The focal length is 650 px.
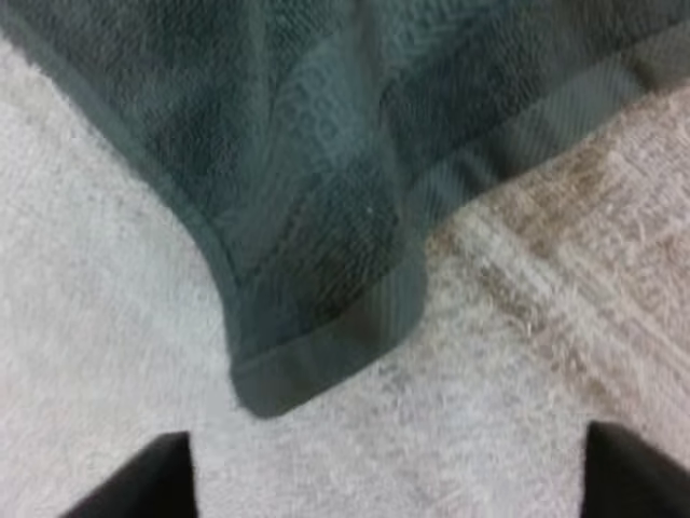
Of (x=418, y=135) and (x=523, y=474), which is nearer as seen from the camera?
(x=418, y=135)

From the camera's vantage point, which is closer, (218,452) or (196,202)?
(196,202)

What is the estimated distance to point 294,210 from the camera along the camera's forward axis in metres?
0.158

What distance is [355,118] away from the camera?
0.153 metres

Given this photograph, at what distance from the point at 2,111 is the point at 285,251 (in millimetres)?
120

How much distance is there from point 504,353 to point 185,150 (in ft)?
0.459

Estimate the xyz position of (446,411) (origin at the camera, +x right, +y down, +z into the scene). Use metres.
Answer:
(0.036, 0.054, 0.249)

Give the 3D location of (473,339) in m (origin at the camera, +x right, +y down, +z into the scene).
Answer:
(0.044, 0.026, 0.239)

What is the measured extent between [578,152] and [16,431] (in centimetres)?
22.9

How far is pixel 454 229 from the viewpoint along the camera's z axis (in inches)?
8.93

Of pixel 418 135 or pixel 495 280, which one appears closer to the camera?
pixel 418 135

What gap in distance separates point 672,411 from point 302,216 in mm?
173

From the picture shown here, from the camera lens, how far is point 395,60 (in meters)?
0.150

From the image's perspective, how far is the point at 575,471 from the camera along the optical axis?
0.842 feet

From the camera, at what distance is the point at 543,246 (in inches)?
8.96

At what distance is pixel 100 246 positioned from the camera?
0.230 metres

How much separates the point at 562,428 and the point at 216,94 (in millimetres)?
179

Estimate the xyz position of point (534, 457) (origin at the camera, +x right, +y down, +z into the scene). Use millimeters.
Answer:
(70, 72, 255)

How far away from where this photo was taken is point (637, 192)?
221mm

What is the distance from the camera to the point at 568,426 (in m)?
0.251

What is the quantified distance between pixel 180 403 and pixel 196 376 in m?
0.013
